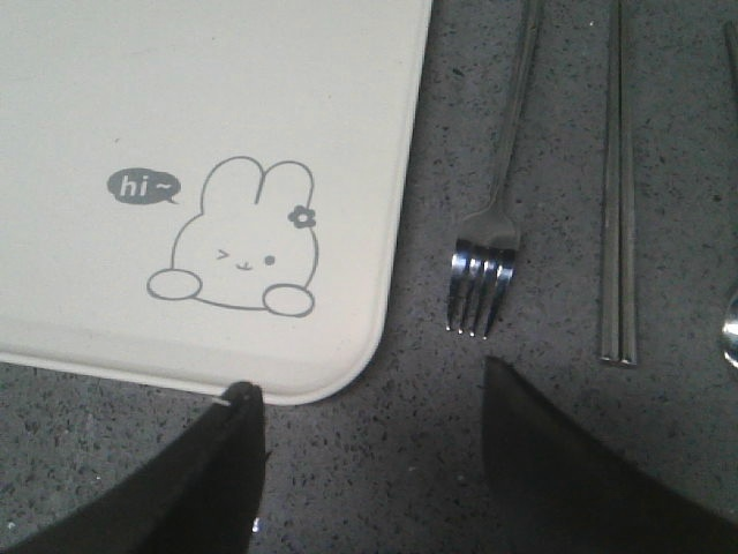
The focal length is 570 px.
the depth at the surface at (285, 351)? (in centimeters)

I'd say 21.6 cm.

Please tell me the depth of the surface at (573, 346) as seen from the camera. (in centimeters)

Roughly 21.6 cm from the viewpoint.

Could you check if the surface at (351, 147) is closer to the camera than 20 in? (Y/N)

Y

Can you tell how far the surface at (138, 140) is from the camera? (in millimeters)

Its depth is about 258 mm.

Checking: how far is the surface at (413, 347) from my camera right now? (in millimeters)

217 mm or so.

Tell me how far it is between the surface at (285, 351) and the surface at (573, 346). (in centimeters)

Approximately 10.9 cm.

